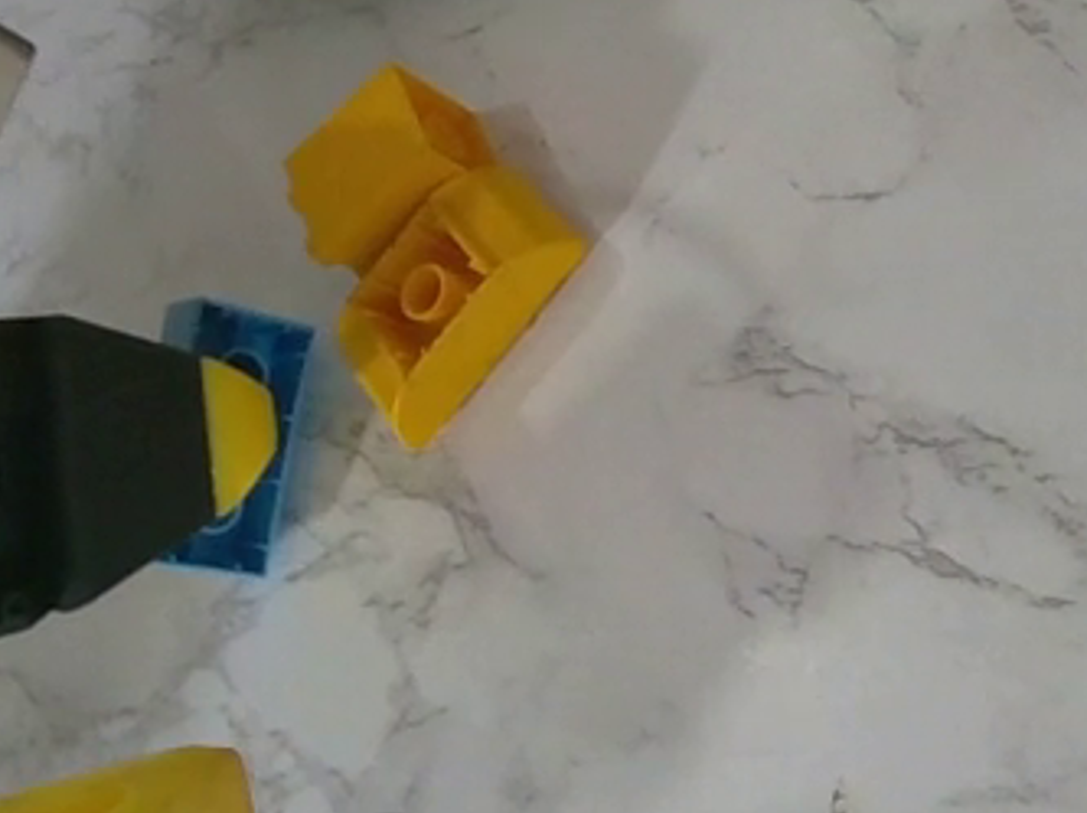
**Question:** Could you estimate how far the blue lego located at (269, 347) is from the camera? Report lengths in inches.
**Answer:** approx. 13.0 in

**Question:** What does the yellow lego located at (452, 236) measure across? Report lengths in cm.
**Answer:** approx. 5.1 cm

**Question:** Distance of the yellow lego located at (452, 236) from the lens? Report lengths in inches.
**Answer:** approx. 11.6 in

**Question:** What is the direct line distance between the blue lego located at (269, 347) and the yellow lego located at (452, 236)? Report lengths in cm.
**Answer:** approx. 6.8 cm

